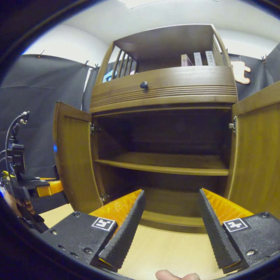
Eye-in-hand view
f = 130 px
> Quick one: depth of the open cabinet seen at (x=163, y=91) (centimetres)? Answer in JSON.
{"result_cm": 36.8}
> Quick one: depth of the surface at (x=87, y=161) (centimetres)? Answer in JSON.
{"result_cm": 50.0}
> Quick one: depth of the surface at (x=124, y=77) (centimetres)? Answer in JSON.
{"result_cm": 43.8}
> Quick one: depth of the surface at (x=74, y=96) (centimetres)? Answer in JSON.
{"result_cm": 115.1}
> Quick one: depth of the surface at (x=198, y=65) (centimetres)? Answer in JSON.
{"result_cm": 53.6}
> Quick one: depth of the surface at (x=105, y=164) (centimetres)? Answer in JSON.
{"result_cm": 53.0}
